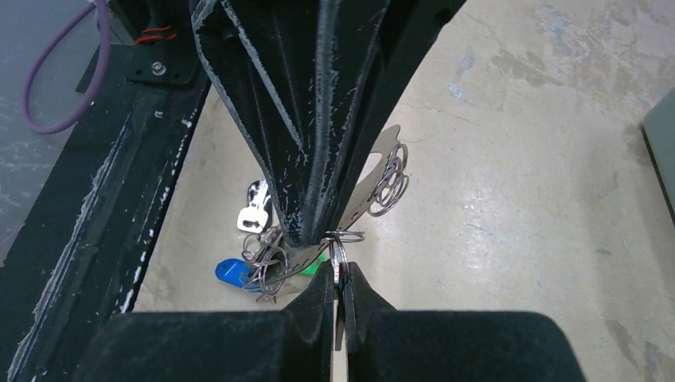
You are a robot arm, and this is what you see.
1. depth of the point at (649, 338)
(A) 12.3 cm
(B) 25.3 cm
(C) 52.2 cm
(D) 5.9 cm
B
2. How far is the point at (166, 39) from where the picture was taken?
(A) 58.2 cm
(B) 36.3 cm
B
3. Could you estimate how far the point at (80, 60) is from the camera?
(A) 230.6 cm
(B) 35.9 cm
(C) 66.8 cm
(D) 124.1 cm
B
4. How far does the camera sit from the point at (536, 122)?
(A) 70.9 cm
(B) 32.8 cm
B
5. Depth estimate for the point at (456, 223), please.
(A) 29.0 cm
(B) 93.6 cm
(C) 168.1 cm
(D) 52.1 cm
A
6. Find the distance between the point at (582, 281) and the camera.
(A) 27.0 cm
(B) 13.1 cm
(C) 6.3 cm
A
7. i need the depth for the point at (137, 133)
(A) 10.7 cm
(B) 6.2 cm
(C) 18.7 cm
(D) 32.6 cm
D
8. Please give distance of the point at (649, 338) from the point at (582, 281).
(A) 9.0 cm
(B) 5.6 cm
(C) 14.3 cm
B
